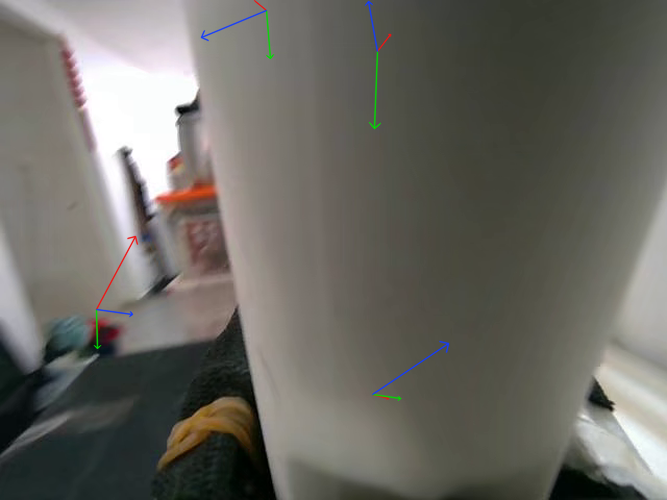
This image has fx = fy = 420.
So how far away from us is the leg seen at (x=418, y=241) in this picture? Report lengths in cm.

4.9 centimeters.

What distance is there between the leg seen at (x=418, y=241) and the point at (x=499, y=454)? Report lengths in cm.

3.8 centimeters.

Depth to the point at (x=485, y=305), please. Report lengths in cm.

5.1 centimeters.

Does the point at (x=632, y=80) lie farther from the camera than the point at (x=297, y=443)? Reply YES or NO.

NO.

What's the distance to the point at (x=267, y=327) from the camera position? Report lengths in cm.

6.2 centimeters.

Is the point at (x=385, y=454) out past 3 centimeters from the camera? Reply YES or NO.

YES.

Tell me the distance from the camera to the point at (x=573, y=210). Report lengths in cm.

4.8 centimeters.

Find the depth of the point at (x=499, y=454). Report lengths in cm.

6.3 centimeters.

